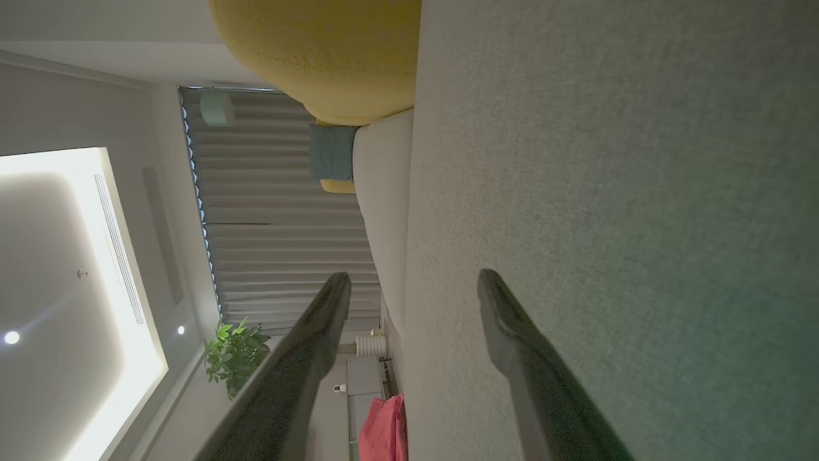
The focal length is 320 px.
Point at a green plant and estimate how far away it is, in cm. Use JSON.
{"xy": [235, 355], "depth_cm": 330.7}
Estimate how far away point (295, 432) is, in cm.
6.4
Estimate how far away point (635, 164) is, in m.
0.10
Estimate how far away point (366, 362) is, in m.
3.39
